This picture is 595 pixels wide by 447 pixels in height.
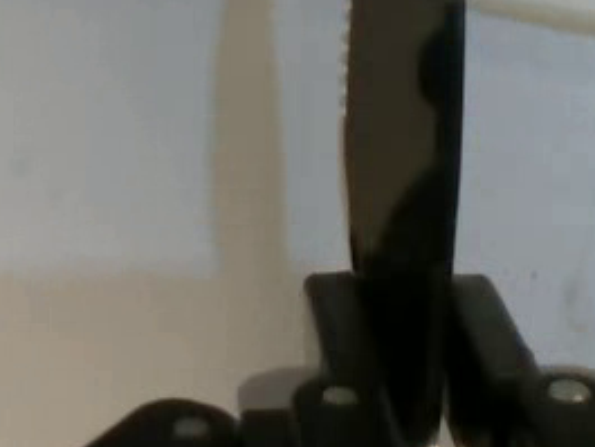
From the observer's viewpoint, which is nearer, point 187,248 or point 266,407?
point 266,407

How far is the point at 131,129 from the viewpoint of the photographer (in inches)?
12.93

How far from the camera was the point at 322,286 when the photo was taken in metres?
0.175

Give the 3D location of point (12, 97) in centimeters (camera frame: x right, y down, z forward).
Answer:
(-7.1, -3.1, 33.2)

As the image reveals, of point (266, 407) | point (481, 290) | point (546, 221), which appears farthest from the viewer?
point (546, 221)

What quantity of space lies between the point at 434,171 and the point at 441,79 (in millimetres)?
11

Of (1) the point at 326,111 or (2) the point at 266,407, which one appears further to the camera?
(1) the point at 326,111

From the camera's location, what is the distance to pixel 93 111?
0.329 metres

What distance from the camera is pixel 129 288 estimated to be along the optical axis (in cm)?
33.0

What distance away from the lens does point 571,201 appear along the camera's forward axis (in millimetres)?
317

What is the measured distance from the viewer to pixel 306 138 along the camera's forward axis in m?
0.324

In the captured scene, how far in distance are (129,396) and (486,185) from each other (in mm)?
99

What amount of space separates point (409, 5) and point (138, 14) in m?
0.180

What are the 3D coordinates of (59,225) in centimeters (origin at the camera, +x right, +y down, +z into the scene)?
(-5.8, 0.1, 33.2)

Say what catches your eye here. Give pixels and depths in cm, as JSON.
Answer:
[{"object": "knife", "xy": [412, 50], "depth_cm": 15.8}]

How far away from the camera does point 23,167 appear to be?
0.332 meters

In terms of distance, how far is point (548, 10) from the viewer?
0.310 metres
